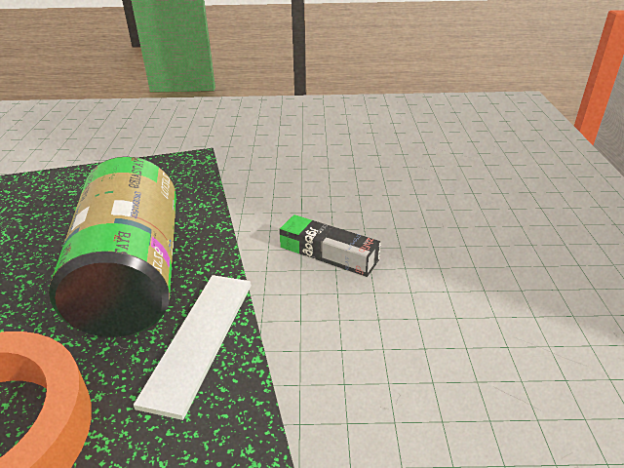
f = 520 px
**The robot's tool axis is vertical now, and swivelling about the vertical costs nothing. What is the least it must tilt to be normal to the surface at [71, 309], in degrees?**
90

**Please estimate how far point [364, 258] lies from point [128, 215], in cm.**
15.6

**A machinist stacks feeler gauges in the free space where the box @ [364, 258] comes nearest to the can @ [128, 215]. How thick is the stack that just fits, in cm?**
7.5

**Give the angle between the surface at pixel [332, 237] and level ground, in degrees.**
0

